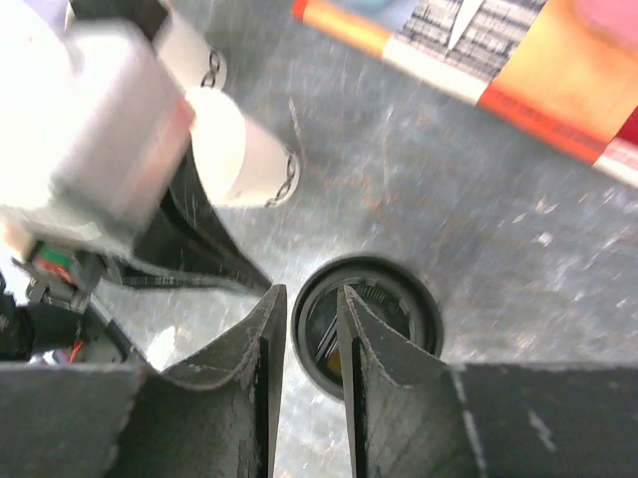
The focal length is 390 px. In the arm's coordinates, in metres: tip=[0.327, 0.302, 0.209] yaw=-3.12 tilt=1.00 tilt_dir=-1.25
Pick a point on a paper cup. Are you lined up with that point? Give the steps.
Paper cup: pixel (246, 169)
Where the gripper would land if it went straight down: (372, 284)
Gap right in the picture ≈ -0.096 m
Gap up in the picture ≈ 0.080 m
Picture right, in the arm's axes = (cos(yaw), sin(yaw)) = (cos(-3.12), sin(-3.12)) = (-1.000, -0.022)
Picture up, in the arm's axes = (-sin(yaw), cos(yaw)) = (0.022, -1.000)
Move = gap right × picture right + gap up × picture up = -0.096 × (-1.000, -0.022) + 0.080 × (0.022, -1.000) = (0.098, -0.078) m
Goal = tip + move = (0.327, 0.302) + (0.098, -0.078) = (0.425, 0.224) m
Length of the move = √(0.098² + (-0.078)²) = 0.125 m
Lined up (within 0.02 m)? 0.125 ≥ 0.02, so no
